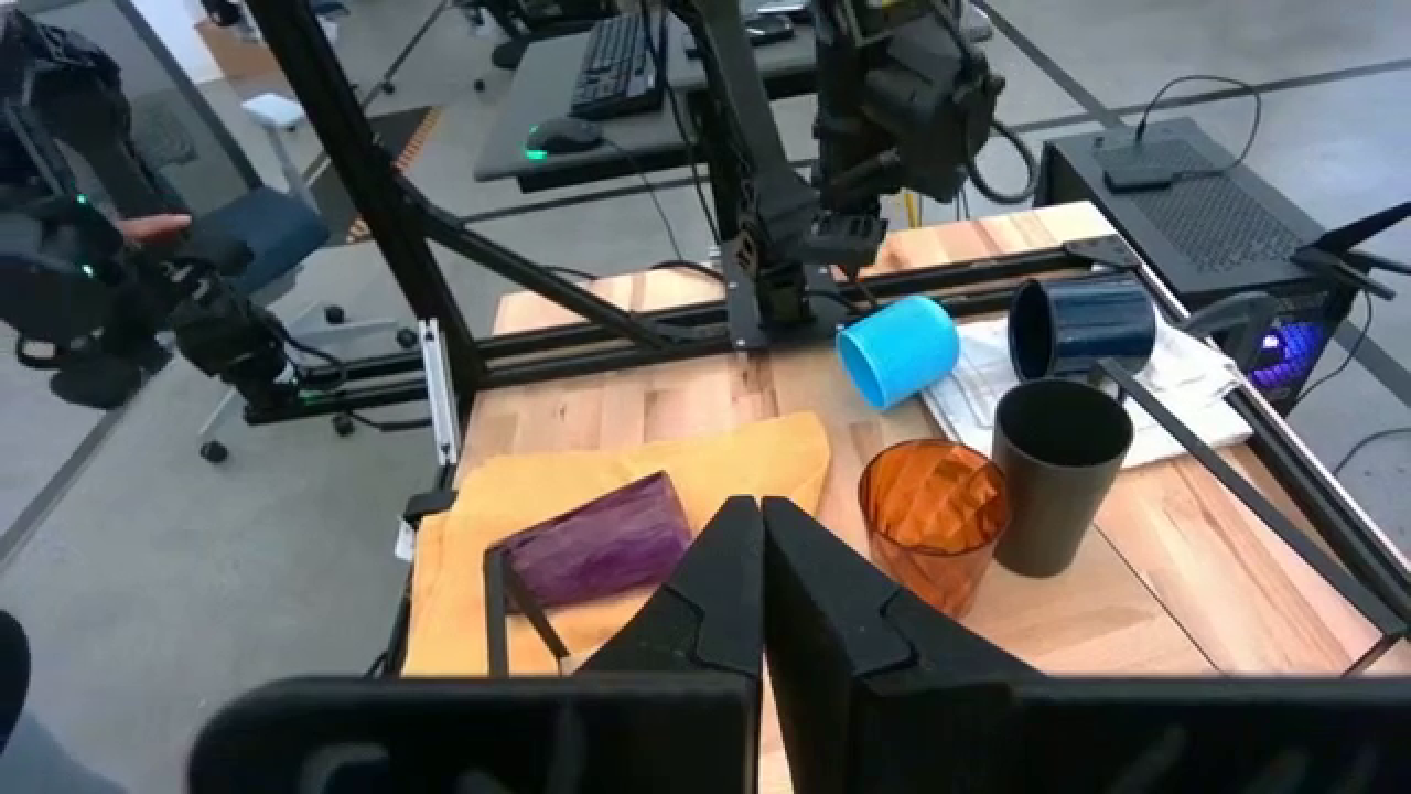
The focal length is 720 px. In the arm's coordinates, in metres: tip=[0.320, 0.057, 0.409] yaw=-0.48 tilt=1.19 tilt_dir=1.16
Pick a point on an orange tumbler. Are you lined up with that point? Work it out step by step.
Orange tumbler: at (933, 497)
Going straight down, the gripper lands: below the picture
Gap right in the picture ≈ 0.093 m
Gap up in the picture ≈ 0.231 m
Picture right, in the arm's axes = (cos(yaw), sin(yaw)) = (cos(-0.48), sin(-0.48)) = (0.887, -0.462)
Picture up, in the arm's axes = (-sin(yaw), cos(yaw)) = (0.462, 0.887)
Move = gap right × picture right + gap up × picture up = 0.093 × (0.887, -0.462) + 0.231 × (0.462, 0.887) = (0.189, 0.162) m
New position = tip + move = (0.320, 0.057) + (0.189, 0.162) = (0.509, 0.219) m
Length of the move = √(0.189² + 0.162²) = 0.249 m
Lined up (within 0.02 m)? 0.249 ≥ 0.02, so no
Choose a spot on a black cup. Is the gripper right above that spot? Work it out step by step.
Black cup: at (1061, 422)
Going straight down, the gripper lands: below the picture
Gap right in the picture ≈ 0.183 m
Gap up in the picture ≈ 0.267 m
Picture right, in the arm's axes = (cos(yaw), sin(yaw)) = (cos(-0.48), sin(-0.48)) = (0.887, -0.462)
Picture up, in the arm's axes = (-sin(yaw), cos(yaw)) = (0.462, 0.887)
Move = gap right × picture right + gap up × picture up = 0.183 × (0.887, -0.462) + 0.267 × (0.462, 0.887) = (0.286, 0.152) m
New position = tip + move = (0.320, 0.057) + (0.286, 0.152) = (0.606, 0.209) m
Length of the move = √(0.286² + 0.152²) = 0.324 m
Lined up (within 0.02 m)? 0.324 ≥ 0.02, so no
